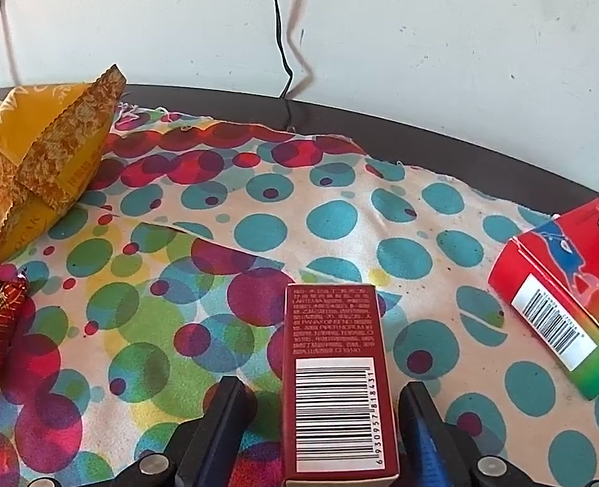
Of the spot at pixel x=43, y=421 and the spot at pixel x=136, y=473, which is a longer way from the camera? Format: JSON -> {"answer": "spot at pixel x=43, y=421"}
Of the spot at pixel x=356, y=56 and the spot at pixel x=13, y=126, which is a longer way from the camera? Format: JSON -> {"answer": "spot at pixel x=356, y=56"}
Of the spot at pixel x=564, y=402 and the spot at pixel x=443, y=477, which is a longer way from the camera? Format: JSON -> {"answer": "spot at pixel x=564, y=402"}
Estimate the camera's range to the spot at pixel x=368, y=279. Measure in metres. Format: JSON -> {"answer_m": 0.161}
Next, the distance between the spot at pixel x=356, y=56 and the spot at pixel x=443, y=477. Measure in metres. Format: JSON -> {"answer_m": 0.262}
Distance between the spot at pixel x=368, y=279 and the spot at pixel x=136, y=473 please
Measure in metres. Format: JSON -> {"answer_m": 0.118}
